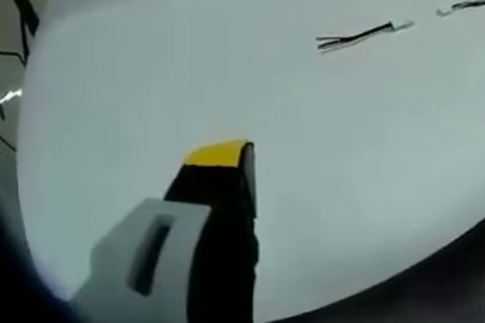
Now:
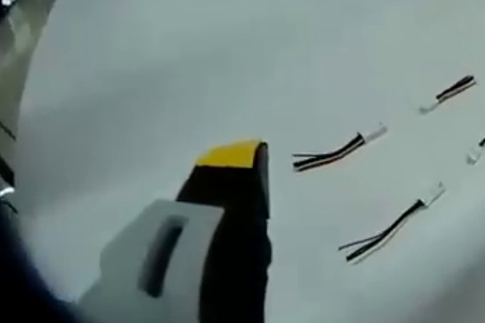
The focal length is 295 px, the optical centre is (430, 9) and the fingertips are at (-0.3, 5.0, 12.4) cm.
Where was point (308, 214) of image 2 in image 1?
[302, 14]
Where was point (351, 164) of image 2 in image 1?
out of view
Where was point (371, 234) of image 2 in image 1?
[344, 35]
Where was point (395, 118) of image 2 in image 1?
out of view
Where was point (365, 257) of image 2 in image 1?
[335, 50]
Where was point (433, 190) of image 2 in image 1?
[404, 21]
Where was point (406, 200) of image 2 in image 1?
[380, 22]
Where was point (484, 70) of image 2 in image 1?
out of view
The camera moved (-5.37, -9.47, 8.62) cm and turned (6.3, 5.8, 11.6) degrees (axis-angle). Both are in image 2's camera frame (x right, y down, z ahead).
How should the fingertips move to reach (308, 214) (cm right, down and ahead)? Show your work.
In image 1: (302, 14)
Lens distortion: too large to triangulate
Depth by eye ~ 17.0 cm
Right of the camera ~ -9.3 cm
Down from the camera ~ 15.6 cm
From the fingertips = (right, down, depth) - fingertips = (-9.3, 15.6, 17.0) - (-0.3, 5.0, 12.4) = (-9.0, 10.6, 4.6) cm
If I closed now, would that point be between the fingertips? no
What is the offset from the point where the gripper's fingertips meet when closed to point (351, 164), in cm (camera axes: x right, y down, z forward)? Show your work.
In image 1: out of view, so can't triangulate
Depth by eye ~ 21.8 cm
Right of the camera ~ -6.6 cm
Down from the camera ~ 13.0 cm
From the fingertips = (right, down, depth) - fingertips = (-6.6, 13.0, 21.8) - (-0.3, 5.0, 12.4) = (-6.3, 8.0, 9.4) cm
If I closed now, would that point be between the fingertips? no
